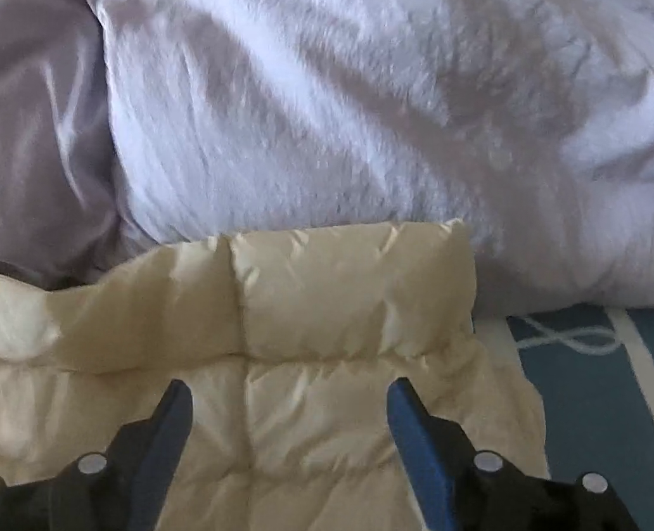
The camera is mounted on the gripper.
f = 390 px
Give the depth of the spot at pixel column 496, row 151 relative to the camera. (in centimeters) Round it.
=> 19 cm
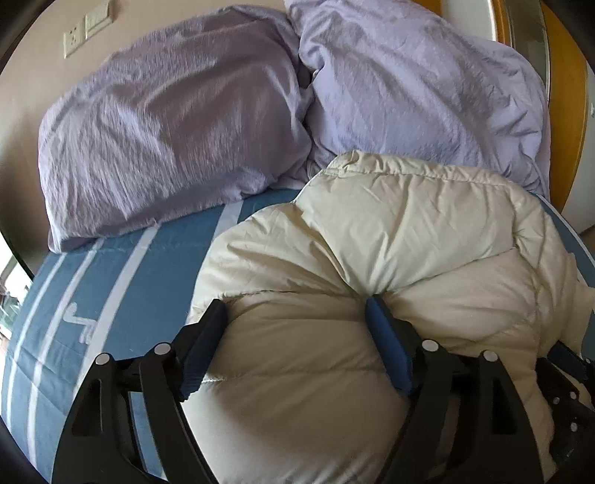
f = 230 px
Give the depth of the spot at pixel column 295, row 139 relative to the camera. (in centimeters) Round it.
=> 30 cm
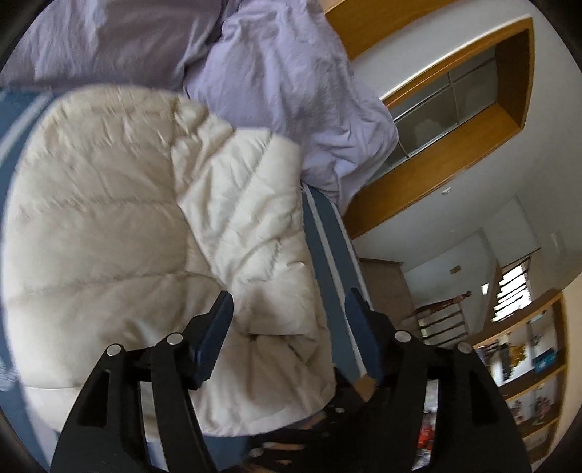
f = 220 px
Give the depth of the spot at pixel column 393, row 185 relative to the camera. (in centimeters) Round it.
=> 148 cm
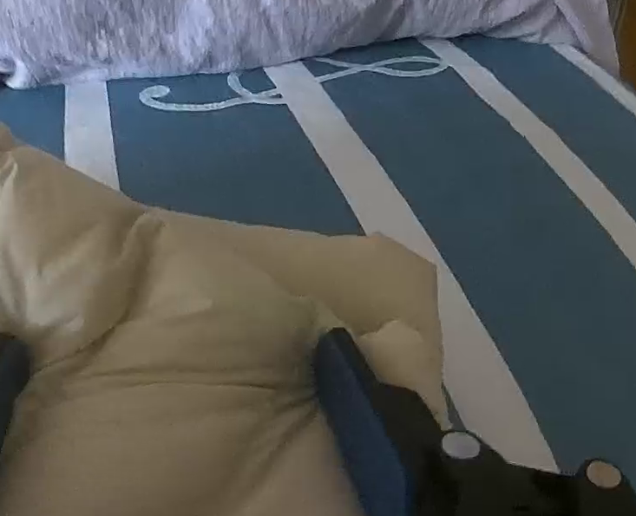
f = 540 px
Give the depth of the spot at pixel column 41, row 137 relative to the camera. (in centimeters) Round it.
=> 27 cm
